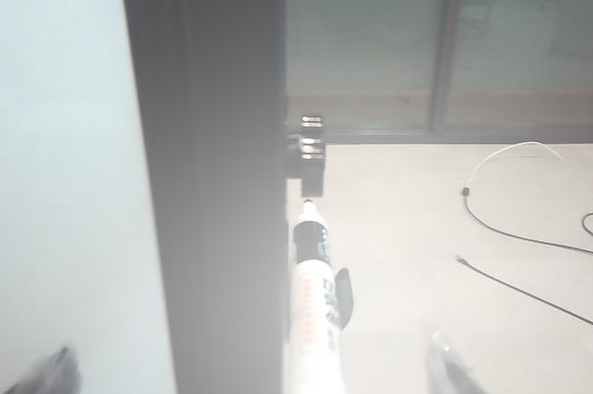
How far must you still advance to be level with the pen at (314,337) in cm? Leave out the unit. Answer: 2.2
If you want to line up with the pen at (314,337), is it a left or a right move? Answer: right
